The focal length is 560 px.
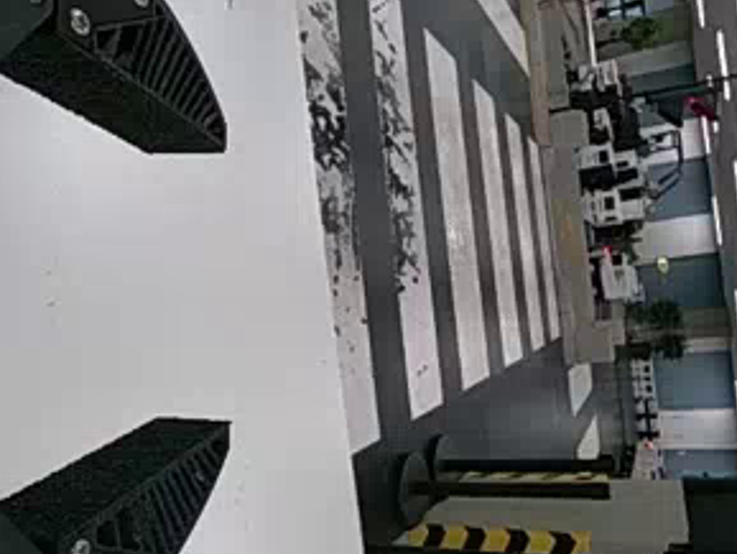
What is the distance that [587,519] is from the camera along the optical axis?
2315 mm

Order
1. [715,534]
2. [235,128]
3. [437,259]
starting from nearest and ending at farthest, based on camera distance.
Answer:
[235,128] → [715,534] → [437,259]

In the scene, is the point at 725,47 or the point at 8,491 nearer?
the point at 8,491

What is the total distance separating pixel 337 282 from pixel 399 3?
5.880 feet

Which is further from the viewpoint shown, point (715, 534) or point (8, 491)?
point (715, 534)

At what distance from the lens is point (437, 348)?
3020 millimetres

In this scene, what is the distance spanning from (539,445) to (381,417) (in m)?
2.920

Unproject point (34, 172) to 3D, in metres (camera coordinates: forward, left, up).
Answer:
(0.453, 0.254, 0.080)

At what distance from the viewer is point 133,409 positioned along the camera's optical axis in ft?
1.640

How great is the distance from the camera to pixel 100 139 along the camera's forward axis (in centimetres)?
50.8

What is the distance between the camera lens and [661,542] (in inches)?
81.28

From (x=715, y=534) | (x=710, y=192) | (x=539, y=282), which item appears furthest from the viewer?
(x=710, y=192)

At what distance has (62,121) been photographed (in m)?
0.480

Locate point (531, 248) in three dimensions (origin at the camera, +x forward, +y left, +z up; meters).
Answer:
(5.383, -1.631, 0.278)

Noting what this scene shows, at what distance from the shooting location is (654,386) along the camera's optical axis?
42.126ft

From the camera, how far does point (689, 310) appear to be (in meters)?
12.394

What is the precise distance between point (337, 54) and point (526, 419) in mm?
3283

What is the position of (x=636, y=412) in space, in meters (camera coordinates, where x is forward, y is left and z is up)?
(12.946, -6.594, -3.338)

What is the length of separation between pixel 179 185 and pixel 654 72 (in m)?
14.805

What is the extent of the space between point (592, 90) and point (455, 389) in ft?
19.761

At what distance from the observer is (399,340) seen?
2.617 metres

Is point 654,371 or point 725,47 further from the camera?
point 654,371

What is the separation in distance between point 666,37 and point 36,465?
50.211ft
